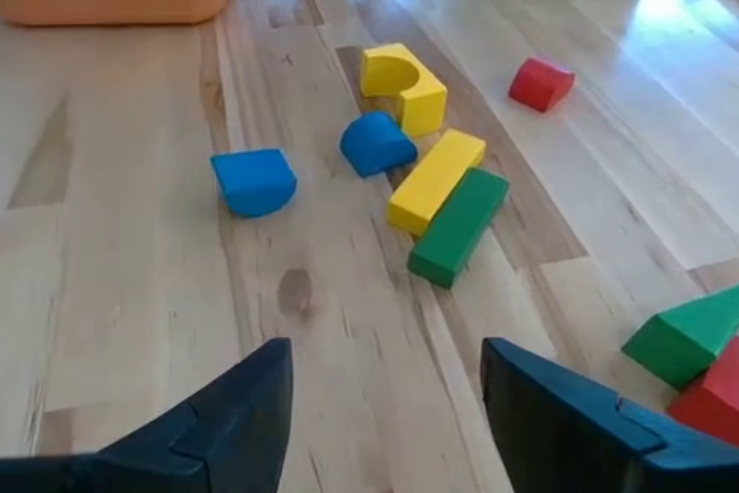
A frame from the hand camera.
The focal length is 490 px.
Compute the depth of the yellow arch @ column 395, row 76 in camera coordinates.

Roughly 12.7 inches.

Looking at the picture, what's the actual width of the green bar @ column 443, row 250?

Roughly 0.9 inches.

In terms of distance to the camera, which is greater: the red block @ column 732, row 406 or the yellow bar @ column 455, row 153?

The yellow bar.

